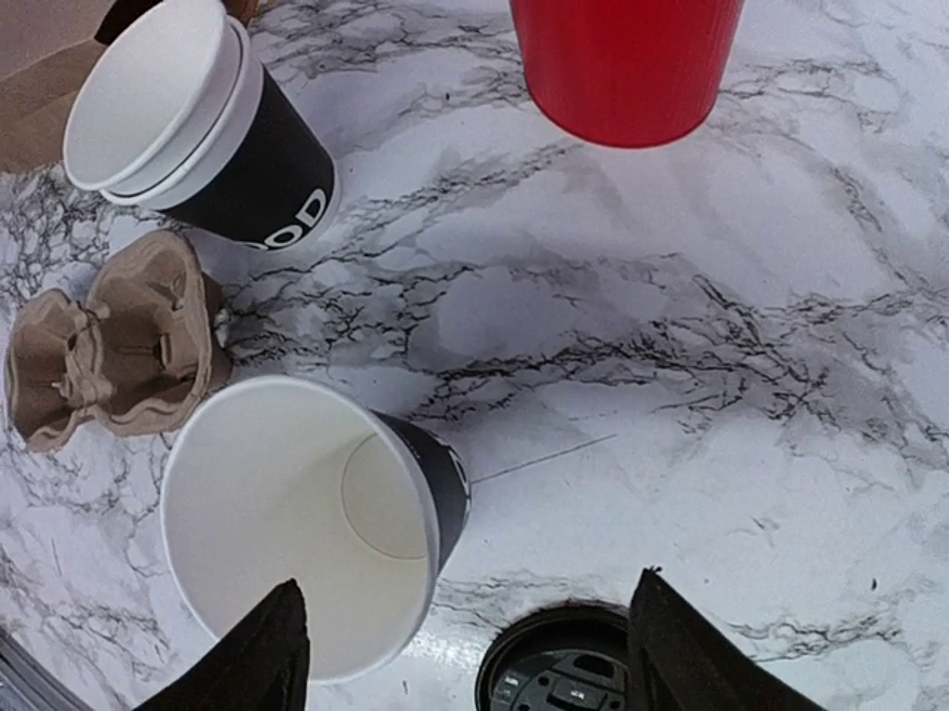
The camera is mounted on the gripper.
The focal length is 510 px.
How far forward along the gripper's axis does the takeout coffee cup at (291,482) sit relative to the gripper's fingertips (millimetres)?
78 mm in the pointing direction.

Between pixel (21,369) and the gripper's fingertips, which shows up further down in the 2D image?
The gripper's fingertips are further down in the 2D image.

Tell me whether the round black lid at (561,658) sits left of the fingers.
No.

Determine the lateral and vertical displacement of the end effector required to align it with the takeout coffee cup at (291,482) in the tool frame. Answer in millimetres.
The gripper should go 64 mm left and 34 mm down.

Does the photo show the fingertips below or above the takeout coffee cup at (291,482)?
The fingertips appear below the takeout coffee cup at (291,482) in the photo.

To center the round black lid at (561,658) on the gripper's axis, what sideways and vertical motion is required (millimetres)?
In the end effector's frame, pointing the fingers straight at the round black lid at (561,658) calls for a shift of 40 mm right and 107 mm down.

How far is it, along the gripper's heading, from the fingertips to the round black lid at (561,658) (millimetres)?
That'd be 48 mm.

